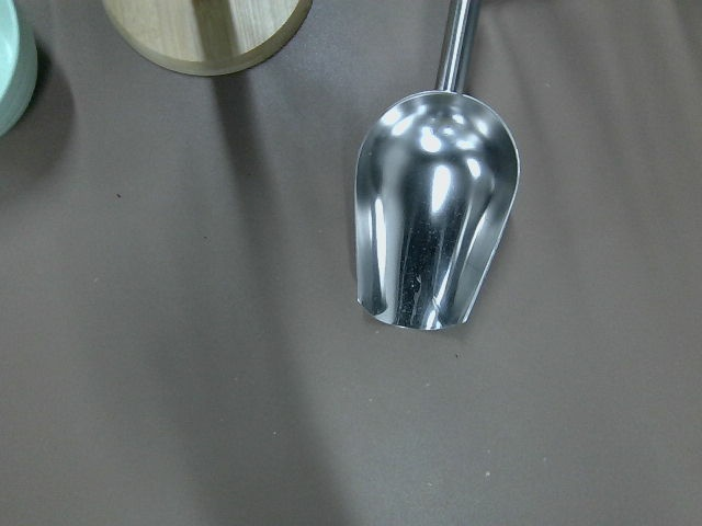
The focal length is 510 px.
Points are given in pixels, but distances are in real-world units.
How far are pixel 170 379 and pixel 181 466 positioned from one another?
2.26 inches

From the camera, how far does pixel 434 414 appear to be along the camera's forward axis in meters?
0.335

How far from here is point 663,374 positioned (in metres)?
0.334

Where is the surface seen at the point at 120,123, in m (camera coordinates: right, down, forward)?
(-0.158, -0.094, 0.344)

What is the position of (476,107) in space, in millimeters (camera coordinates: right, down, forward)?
(72, -89, 293)

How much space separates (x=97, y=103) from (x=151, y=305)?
0.143 metres

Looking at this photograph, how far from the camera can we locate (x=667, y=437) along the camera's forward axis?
33.3cm

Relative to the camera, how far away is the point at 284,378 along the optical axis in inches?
13.25

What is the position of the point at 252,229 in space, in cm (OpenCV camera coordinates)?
(-6.7, -2.1, 34.1)

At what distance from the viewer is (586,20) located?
0.344m

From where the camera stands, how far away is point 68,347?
1.110 feet

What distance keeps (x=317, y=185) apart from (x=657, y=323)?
244 millimetres

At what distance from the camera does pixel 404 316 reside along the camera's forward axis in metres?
0.321

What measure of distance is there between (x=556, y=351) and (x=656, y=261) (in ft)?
0.295

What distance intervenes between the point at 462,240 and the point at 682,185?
0.162 metres

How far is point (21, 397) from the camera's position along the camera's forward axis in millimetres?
337

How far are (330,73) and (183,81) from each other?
10.0 centimetres

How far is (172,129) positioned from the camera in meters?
0.344
